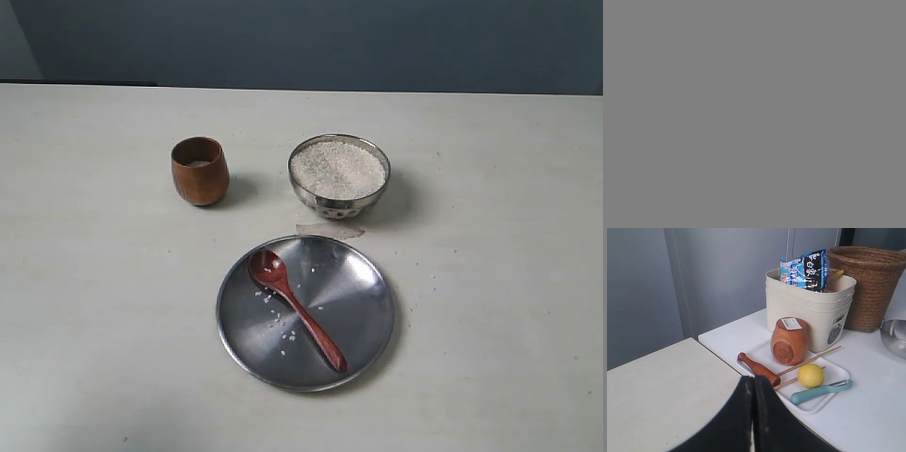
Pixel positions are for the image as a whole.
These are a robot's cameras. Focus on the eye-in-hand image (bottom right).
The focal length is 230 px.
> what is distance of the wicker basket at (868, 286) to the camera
66.8 cm
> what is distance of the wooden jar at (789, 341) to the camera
57.5 cm
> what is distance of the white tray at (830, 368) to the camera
60.9 cm
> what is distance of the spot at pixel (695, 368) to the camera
63.3 cm
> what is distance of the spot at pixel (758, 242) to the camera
124.8 cm
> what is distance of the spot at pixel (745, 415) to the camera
7.9 cm
